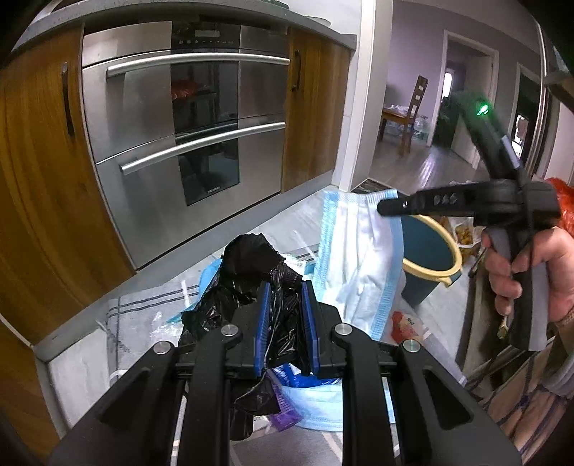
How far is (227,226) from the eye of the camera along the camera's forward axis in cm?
73.2

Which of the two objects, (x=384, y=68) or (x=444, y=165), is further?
(x=444, y=165)

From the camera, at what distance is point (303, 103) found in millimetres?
700

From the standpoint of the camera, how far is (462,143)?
102.26 inches

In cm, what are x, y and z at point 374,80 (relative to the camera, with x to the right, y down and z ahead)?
(42.6, -73.4, 79.2)

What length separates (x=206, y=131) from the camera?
0.489 meters

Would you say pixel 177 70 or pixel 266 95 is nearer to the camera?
pixel 177 70

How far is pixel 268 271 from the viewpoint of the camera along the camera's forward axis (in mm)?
136

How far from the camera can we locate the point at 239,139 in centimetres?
58.3

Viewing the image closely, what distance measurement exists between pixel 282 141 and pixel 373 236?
0.610 metres

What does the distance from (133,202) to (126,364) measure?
35.9 centimetres

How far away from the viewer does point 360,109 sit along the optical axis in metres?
0.869

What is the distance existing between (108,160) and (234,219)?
468 mm

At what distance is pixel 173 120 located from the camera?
0.406m

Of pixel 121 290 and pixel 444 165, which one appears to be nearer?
pixel 121 290

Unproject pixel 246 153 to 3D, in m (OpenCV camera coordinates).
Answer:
(-0.113, -0.248, 0.636)

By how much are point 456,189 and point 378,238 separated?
113 mm

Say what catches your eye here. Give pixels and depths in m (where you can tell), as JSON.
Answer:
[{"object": "steel oven", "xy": [187, 118], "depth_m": 0.430}, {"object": "doorway", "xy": [447, 113], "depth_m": 2.754}, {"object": "red packet", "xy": [405, 324], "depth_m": 0.285}, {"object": "crumpled black plastic bag", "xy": [251, 265]}]
